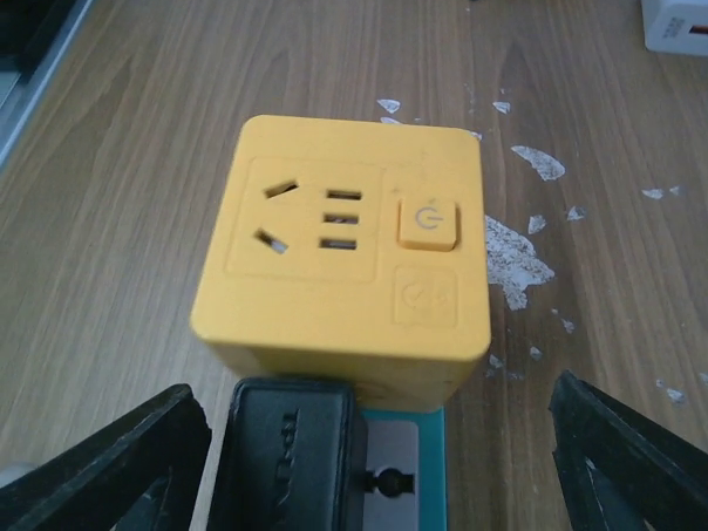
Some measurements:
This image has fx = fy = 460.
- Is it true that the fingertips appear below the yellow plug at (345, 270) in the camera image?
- yes
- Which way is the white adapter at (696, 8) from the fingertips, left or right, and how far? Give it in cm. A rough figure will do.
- 16 cm right
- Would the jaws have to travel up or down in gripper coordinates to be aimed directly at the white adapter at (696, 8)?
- up
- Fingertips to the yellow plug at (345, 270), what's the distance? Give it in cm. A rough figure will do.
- 3 cm
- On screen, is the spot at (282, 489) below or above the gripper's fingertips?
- below
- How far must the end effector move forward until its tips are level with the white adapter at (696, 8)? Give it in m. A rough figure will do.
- 0.19 m
